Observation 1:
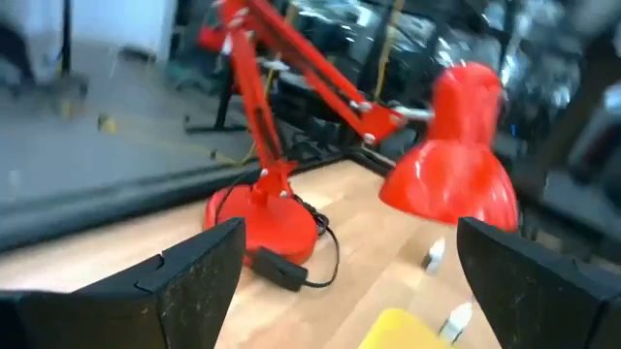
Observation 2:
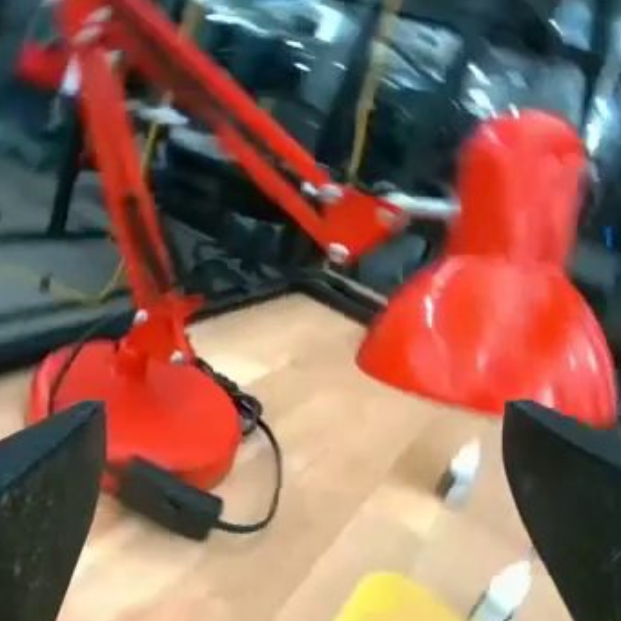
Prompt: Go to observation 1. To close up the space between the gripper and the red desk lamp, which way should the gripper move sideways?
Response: right

